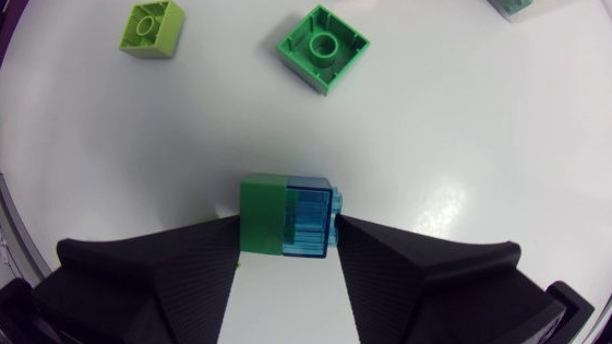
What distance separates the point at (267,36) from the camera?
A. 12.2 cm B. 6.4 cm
A.
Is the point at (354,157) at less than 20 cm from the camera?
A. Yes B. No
A.
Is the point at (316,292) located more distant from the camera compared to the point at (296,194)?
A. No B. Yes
B.
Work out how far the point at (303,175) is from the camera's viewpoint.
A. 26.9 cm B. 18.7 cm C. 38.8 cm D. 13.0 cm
D.
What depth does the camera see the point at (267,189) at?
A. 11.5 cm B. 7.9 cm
A.
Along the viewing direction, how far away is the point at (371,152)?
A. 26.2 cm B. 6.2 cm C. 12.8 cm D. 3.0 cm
C.
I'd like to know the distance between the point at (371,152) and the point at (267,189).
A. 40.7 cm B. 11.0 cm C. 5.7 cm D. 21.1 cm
C.
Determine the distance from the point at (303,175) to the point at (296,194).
1.8 cm.
